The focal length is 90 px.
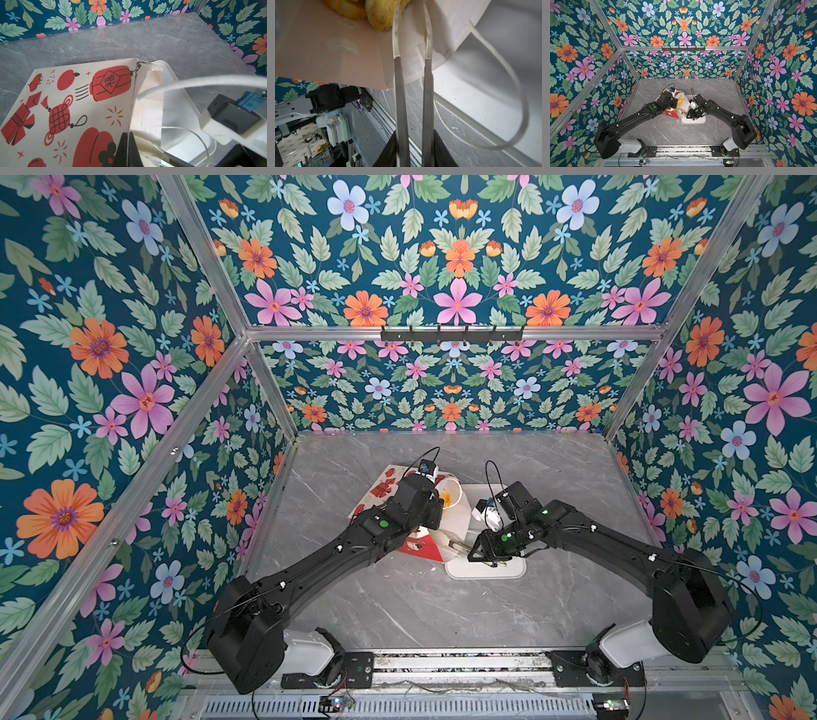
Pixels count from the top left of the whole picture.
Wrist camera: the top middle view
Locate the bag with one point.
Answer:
[332, 50]

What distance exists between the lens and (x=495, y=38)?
119 mm

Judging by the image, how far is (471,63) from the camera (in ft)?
0.465

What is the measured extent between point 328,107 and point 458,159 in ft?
1.297

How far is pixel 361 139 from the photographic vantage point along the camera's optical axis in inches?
21.46

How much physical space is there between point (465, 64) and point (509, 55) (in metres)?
0.050

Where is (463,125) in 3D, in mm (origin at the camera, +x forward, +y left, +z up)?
(170, -89, -77)

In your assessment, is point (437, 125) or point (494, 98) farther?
point (437, 125)

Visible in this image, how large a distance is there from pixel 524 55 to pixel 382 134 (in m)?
0.421

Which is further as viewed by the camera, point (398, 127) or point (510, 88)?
point (510, 88)

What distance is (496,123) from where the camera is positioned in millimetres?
138

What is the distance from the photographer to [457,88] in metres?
0.161

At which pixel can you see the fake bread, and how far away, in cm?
[378, 15], 14.4 cm

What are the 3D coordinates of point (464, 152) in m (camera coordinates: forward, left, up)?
(0.180, -0.095, -0.130)

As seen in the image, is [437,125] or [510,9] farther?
[437,125]

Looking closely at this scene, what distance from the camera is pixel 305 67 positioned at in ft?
0.313

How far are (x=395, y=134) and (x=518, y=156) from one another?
180 millimetres

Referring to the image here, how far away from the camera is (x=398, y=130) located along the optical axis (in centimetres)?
6.8

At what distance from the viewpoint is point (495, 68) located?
126 mm

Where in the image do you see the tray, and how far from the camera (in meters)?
(491, 72), 0.129 meters
